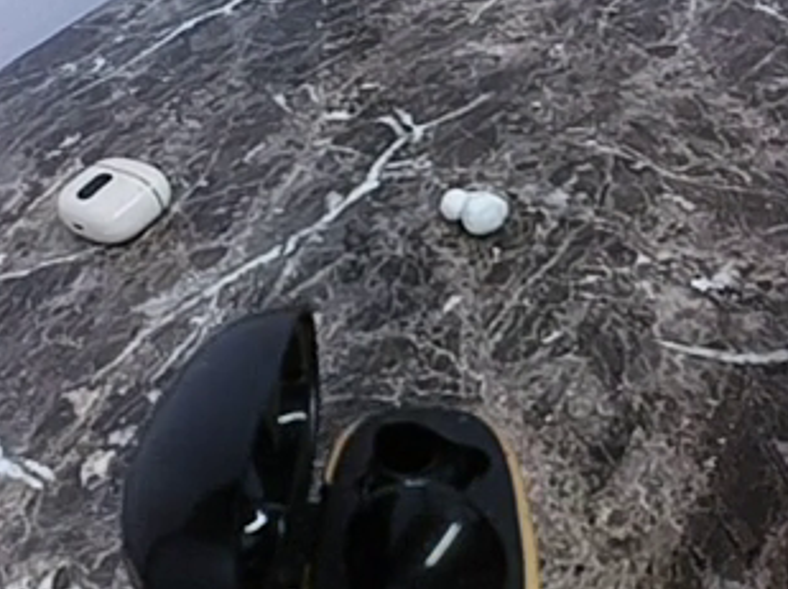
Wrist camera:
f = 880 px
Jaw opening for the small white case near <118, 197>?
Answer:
Approximately 4.3 cm.
